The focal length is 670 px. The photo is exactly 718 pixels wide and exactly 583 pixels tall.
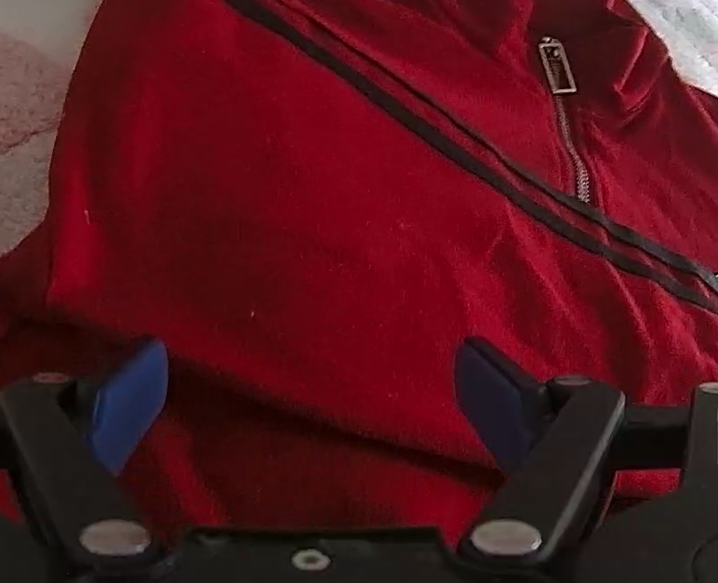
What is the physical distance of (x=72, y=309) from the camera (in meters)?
0.154

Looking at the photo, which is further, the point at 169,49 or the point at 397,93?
the point at 397,93

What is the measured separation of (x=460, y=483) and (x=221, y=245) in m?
0.094

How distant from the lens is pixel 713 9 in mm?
465

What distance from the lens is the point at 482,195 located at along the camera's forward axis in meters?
0.247

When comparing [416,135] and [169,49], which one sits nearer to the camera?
[169,49]

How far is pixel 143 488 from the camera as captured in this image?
0.147m

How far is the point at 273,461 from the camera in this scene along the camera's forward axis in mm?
163

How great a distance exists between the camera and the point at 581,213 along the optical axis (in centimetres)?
27.7

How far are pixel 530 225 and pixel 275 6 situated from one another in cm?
13.1

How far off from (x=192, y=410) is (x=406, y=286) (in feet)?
0.254

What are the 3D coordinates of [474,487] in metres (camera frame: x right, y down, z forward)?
(0.032, 0.055, 0.178)

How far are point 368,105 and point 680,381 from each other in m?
0.163

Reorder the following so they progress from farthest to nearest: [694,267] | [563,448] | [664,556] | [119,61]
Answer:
[694,267]
[119,61]
[563,448]
[664,556]

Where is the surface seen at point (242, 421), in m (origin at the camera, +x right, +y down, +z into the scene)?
(-0.029, 0.033, 0.165)

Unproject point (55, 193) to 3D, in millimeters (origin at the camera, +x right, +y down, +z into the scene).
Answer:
(-82, -25, 167)

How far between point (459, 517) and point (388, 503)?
0.069ft

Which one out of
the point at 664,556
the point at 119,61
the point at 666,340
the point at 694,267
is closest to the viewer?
the point at 664,556

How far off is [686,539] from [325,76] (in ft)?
0.698

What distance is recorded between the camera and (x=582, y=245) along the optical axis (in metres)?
0.265

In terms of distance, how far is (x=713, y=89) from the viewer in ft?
1.283

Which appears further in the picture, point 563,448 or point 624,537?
point 563,448

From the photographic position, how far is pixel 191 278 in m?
0.174
